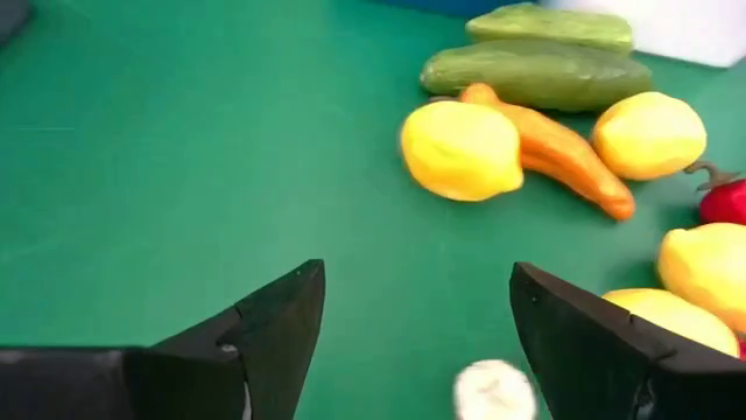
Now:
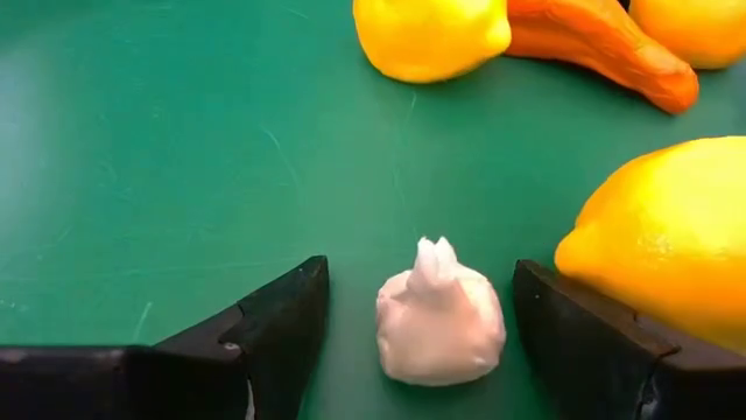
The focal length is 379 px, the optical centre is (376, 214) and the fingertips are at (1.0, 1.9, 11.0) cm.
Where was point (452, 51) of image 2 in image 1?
[482, 187]
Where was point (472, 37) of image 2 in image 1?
[497, 181]
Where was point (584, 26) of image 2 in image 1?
[567, 165]
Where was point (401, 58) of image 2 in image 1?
[443, 184]
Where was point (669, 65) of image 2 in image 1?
[618, 194]
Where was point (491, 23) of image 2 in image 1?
[510, 173]
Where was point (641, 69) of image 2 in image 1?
[600, 195]
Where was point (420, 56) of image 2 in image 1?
[457, 184]
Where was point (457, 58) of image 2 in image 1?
[485, 192]
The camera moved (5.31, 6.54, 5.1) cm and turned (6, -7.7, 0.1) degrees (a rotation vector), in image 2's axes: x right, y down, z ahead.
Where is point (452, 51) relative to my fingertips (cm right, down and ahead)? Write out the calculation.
Same point in image 1: (482, 187)
Lens distortion: small
Without the rotation = (482, 187) rotated by (-6, 7.7, -0.1) degrees = (539, 226)
Parallax in y = 226 - 51 = 175 px
Pixels from centre = 226 - 214 = 12 px
Depth = (focal length * move down - pixels from centre * move ahead) / parallax = (379 * 6.54 - 12 * 5.1) / 175 = (2478.66 - 61.2) / 175 = 2417.46 / 175 = 13.8 cm
Right of the camera = (x - centre x) * depth / focal length = (452 - 376) * 13.8 / 379 = 2.8 cm
Down from the camera = (y - centre y) * depth / focal length = (51 - 214) * 13.8 / 379 = -5.9 cm
Offset = (right, down, depth) - fingertips = (2.8, -5.9, 13.8) - (1.0, 1.9, 11.0) = (1.8, -7.8, 2.8) cm
Between the fingers? no
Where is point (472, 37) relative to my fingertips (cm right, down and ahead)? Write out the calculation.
Same point in image 1: (497, 181)
Lens distortion: small
Without the rotation = (497, 181) rotated by (-6, 7.7, -0.1) degrees = (555, 220)
Parallax in y = 220 - 37 = 183 px
Pixels from centre = 220 - 214 = 6 px
Depth = (focal length * move down - pixels from centre * move ahead) / parallax = (379 * 6.54 - 6 * 5.1) / 183 = (2478.66 - 30.6) / 183 = 2448.06 / 183 = 13.4 cm
Right of the camera = (x - centre x) * depth / focal length = (472 - 376) * 13.4 / 379 = 3.4 cm
Down from the camera = (y - centre y) * depth / focal length = (37 - 214) * 13.4 / 379 = -6.3 cm
Offset = (right, down, depth) - fingertips = (3.4, -6.3, 13.4) - (1.0, 1.9, 11.0) = (2.4, -8.2, 2.4) cm
Between the fingers? no
